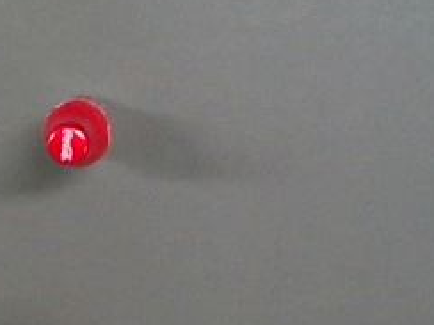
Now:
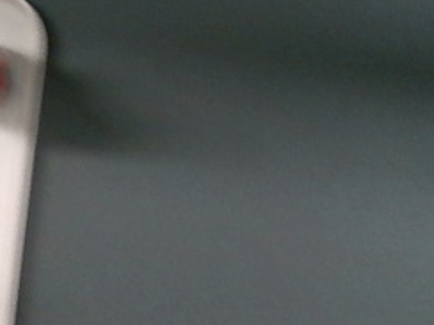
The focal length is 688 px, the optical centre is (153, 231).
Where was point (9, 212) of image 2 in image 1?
out of view
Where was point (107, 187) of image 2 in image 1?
out of view
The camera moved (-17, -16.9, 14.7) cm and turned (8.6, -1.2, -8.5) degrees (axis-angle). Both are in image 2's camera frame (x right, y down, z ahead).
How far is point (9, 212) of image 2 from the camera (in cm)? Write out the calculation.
In image 1: out of view, so can't triangulate
Depth by eye ≈ 47.2 cm
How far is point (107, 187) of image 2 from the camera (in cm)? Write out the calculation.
In image 1: out of view, so can't triangulate
Depth by eye ≈ 47.2 cm
